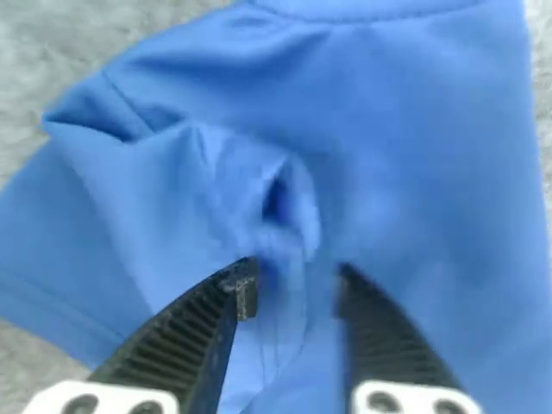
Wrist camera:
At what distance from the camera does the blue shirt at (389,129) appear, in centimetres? Somewhere near 12.4 cm.
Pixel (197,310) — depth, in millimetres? Pixel (197,310) sits about 103 mm away.
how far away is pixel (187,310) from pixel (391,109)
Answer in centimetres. It comes to 8.4 cm.
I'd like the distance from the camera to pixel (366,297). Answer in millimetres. That's 110 mm.
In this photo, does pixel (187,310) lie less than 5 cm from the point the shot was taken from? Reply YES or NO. NO
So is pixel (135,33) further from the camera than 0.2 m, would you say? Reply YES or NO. NO
